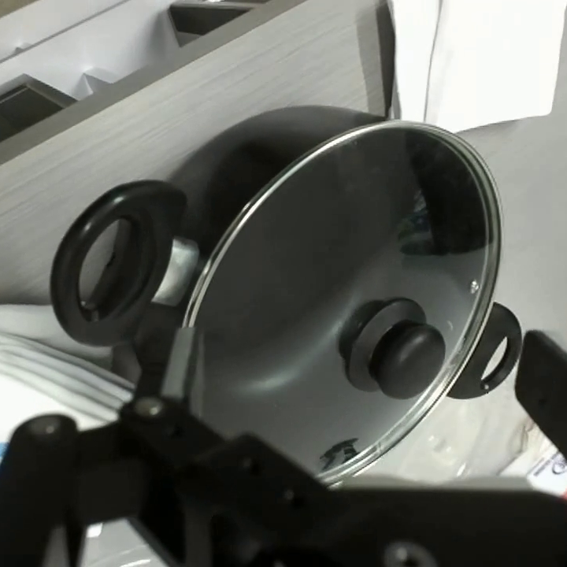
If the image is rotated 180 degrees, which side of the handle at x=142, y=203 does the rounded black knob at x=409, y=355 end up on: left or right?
left
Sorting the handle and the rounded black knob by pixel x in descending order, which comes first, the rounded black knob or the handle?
the rounded black knob
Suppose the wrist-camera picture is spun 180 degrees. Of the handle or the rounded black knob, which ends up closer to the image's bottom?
the handle
